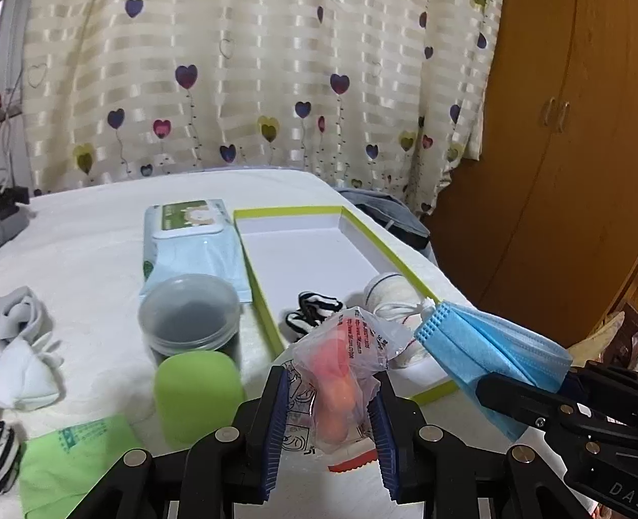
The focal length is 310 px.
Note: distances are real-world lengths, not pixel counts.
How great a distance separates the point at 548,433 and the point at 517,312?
0.969 m

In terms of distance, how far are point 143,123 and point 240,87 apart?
0.797 ft

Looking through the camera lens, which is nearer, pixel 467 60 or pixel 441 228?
pixel 467 60

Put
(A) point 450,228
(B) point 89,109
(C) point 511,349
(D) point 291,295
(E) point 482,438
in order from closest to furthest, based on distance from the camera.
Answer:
(C) point 511,349 < (E) point 482,438 < (D) point 291,295 < (B) point 89,109 < (A) point 450,228

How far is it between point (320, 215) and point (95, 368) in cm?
32.2

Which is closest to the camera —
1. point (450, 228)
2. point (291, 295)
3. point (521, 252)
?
point (291, 295)

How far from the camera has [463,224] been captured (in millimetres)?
1038

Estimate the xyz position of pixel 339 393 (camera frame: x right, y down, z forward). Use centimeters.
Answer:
(0.7, 4.3, 9.5)

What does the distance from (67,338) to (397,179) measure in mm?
1039

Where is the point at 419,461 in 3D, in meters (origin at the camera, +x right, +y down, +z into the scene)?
(0.026, 0.051, 0.065)

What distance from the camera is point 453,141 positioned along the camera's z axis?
3.009 ft

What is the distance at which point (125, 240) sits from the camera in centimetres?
34.1

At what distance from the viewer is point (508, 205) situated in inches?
33.98

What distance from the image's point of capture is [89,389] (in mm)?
172

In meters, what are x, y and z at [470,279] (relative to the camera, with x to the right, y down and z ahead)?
(0.556, 0.062, 1.046)

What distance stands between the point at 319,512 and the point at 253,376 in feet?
0.363

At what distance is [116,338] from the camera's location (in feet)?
0.719

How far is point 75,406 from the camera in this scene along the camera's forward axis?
6.21 inches

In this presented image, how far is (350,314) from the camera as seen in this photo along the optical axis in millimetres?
123

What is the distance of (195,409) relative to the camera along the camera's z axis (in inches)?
5.11

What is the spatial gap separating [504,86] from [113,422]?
3.892 feet

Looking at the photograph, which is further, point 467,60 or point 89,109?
point 467,60

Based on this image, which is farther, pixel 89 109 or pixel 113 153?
pixel 113 153
